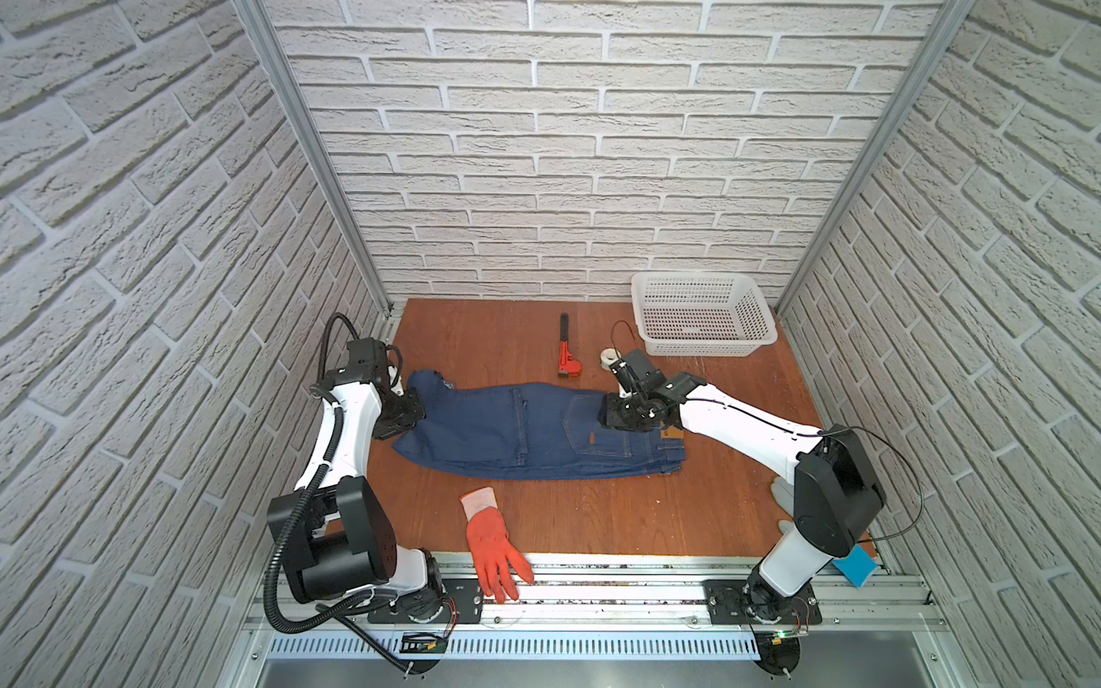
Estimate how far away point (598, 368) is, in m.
1.104
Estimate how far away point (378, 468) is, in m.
0.910
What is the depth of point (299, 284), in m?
0.864
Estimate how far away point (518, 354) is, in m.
1.125
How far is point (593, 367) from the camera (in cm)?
110.8
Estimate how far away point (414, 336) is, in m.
1.168
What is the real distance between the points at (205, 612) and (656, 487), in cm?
80.4
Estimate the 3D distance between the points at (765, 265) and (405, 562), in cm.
112.9
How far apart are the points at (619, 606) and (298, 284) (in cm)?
89.8
